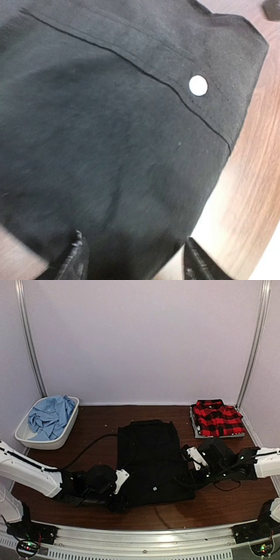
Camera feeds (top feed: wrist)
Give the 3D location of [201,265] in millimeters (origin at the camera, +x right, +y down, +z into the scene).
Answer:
(25, 49, 64)

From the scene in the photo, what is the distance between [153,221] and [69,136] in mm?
75

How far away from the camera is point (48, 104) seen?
4.73 inches

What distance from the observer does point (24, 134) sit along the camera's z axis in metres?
0.111

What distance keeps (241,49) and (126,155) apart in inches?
6.81

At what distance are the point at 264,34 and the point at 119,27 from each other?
233 mm

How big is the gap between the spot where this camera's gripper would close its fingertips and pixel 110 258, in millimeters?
24

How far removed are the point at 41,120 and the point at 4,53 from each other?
74 mm

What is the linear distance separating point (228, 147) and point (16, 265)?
0.176 m

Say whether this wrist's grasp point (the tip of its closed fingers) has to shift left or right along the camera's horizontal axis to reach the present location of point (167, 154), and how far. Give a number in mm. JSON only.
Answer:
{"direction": "right", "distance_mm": 20}

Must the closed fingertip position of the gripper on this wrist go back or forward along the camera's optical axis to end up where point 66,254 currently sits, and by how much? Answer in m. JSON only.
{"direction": "back", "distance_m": 0.022}

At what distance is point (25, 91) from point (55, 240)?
0.330 ft

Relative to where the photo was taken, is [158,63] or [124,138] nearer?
[124,138]

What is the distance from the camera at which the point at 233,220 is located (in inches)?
5.17

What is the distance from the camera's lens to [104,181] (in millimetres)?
116

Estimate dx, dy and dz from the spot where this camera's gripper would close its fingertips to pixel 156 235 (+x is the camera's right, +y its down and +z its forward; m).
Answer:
(0.013, 0.004, 0.021)

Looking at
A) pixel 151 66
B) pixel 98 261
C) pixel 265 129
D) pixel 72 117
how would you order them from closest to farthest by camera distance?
pixel 98 261 → pixel 72 117 → pixel 151 66 → pixel 265 129

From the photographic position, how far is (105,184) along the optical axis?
115mm

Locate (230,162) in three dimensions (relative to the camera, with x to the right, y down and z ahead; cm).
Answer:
(7.3, 1.8, 14.6)

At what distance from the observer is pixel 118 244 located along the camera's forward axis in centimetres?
10.6

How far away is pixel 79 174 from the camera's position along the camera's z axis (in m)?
0.113

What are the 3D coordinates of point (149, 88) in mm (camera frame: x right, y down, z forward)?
(7, -38, 141)

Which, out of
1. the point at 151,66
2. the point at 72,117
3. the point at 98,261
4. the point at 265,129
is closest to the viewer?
the point at 98,261

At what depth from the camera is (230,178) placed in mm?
141

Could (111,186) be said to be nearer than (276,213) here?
Yes

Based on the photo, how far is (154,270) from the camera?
0.107 metres

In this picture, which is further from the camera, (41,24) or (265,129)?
(265,129)
